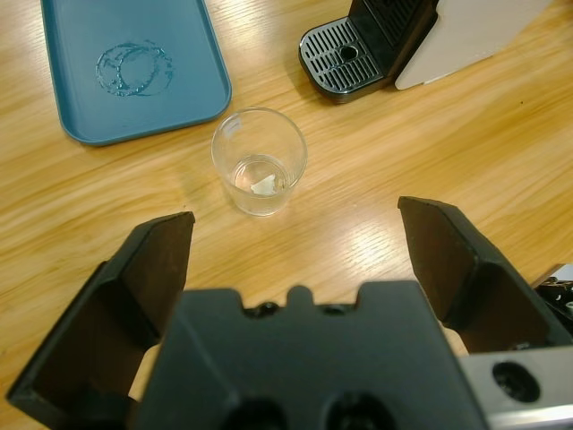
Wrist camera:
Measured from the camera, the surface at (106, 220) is 0.255 meters away.
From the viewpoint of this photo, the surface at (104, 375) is 0.069 meters away.
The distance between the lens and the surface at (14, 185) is 0.249 meters.
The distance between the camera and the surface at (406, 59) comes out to 0.272 meters.
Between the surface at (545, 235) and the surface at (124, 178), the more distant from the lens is the surface at (545, 235).
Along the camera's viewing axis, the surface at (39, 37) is 0.273 meters out.
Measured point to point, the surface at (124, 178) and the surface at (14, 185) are 0.103 meters apart.
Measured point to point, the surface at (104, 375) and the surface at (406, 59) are 0.340 meters apart.
